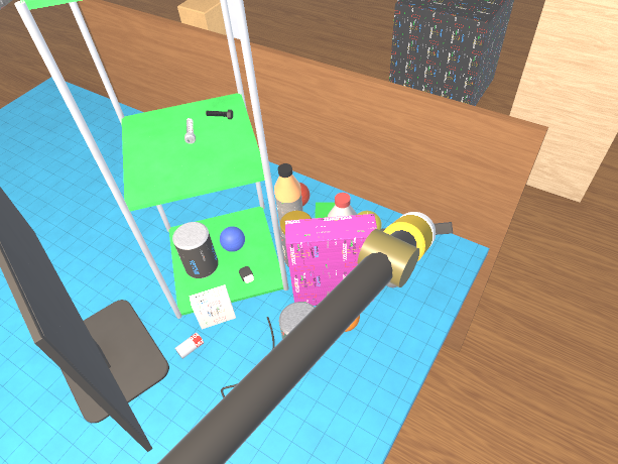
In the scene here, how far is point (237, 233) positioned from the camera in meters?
1.07

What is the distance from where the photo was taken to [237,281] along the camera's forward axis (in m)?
1.05

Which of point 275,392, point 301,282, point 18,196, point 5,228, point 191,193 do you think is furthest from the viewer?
point 18,196

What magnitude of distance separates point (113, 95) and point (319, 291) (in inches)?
20.74

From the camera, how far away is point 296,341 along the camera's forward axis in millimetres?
510

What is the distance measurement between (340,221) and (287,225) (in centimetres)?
9.4

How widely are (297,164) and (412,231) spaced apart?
3.117 ft

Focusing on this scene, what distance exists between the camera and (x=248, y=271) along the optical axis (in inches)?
40.97

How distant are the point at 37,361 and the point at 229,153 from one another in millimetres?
575

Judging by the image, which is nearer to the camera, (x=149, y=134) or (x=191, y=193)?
(x=191, y=193)

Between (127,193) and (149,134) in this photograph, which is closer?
(127,193)

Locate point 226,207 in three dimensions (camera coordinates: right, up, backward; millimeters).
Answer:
(-204, 61, -1203)

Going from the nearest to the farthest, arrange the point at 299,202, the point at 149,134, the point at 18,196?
the point at 149,134, the point at 299,202, the point at 18,196

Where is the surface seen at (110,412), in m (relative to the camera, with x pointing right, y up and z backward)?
(-0.240, -0.218, -0.587)

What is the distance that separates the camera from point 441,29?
2.44m

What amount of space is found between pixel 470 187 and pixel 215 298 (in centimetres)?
72.5

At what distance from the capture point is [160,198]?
2.523 ft

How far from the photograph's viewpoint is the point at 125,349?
95.5 centimetres

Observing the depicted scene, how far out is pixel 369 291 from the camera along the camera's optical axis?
0.57 meters

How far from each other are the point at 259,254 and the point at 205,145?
32.4 centimetres

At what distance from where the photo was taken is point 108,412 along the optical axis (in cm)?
58.4

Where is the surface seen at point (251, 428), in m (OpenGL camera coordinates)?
(-0.054, -0.184, -0.457)

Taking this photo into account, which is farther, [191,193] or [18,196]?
[18,196]
